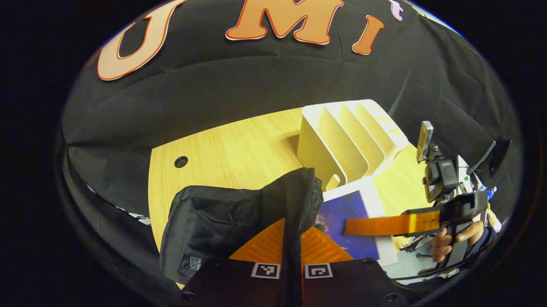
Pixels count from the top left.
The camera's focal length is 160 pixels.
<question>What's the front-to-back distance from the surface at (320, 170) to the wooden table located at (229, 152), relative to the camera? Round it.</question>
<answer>13 cm</answer>
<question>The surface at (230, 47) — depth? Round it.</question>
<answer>35 cm</answer>
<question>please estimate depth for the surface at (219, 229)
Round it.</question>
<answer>28 cm</answer>
